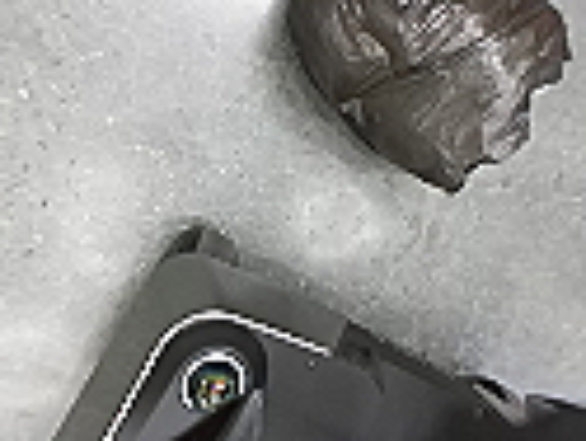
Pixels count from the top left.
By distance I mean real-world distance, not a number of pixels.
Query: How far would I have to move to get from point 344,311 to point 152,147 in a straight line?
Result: Just about 40.2 centimeters.
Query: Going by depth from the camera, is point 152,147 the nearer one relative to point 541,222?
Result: yes
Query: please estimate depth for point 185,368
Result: Looks like 36.2 centimeters.
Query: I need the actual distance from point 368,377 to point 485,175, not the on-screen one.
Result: 48.2 centimeters
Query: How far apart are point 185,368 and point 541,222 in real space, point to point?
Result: My estimate is 74.9 centimeters.
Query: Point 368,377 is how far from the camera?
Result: I'd estimate 44.3 centimeters.
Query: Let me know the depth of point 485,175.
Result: It's about 75.6 centimeters away.
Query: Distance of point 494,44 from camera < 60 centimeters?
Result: yes
